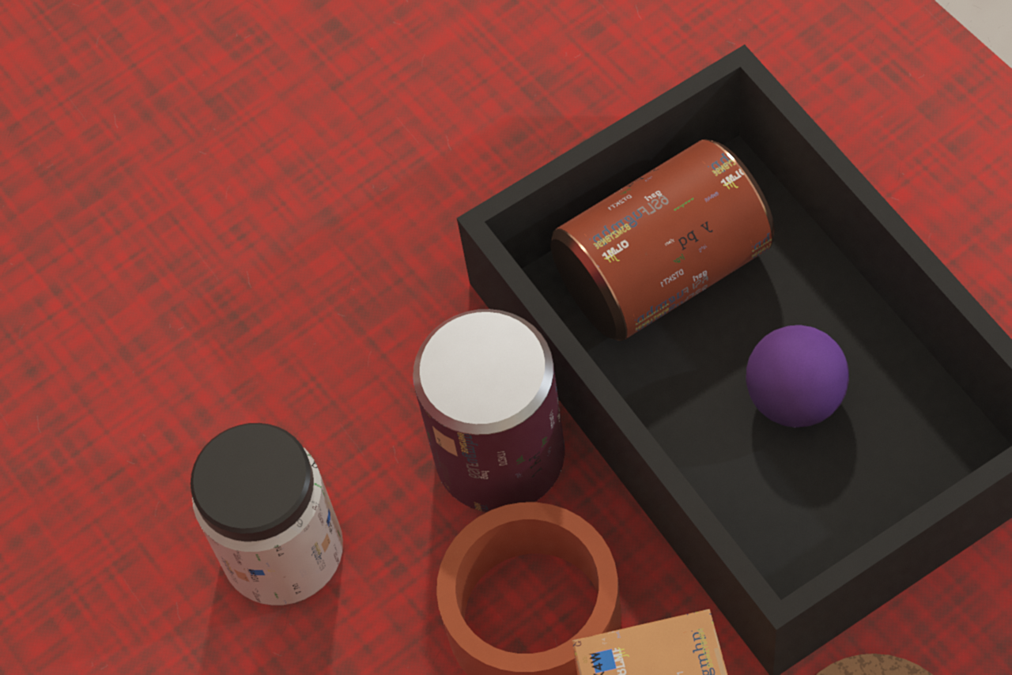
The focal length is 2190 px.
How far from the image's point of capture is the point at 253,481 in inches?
44.67

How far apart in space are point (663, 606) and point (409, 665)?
0.142m

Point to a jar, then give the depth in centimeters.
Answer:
(266,513), 112.5 centimeters

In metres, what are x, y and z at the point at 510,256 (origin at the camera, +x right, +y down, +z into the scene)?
(0.002, -0.045, 1.217)

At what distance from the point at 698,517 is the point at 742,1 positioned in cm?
39.3

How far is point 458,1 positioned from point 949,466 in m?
0.438

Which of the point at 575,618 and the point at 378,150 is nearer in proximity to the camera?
the point at 575,618

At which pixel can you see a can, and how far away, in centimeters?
(490, 409), 113.4 centimeters

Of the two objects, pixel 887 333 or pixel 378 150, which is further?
pixel 378 150

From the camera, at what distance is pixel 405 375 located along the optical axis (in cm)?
127.3

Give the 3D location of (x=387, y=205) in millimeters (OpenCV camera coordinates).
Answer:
(-72, -80, 1329)

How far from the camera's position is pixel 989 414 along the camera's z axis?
122.0 cm

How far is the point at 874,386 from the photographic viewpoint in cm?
124.1

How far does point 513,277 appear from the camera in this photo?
121.1cm

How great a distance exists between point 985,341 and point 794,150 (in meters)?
0.169

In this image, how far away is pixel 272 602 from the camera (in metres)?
1.202

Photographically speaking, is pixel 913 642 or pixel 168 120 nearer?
pixel 913 642

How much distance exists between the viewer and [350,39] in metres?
1.390

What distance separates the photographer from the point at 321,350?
4.216 feet
